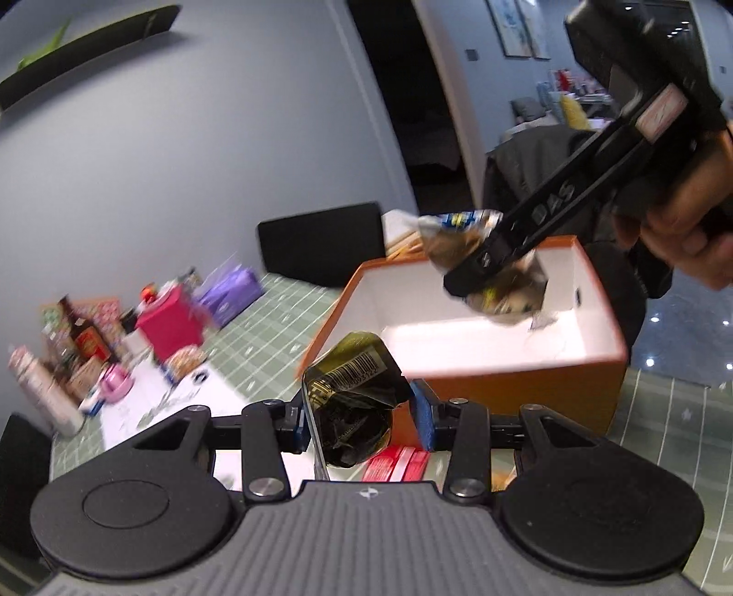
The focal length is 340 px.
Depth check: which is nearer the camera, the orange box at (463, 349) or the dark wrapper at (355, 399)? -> dark wrapper
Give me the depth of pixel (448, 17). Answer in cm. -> 164.4
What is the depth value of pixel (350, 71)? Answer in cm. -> 118.1
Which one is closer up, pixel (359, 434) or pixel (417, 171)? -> pixel (359, 434)
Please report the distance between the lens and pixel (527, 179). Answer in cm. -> 64.5
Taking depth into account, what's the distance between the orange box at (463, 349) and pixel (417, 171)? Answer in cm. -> 334.6
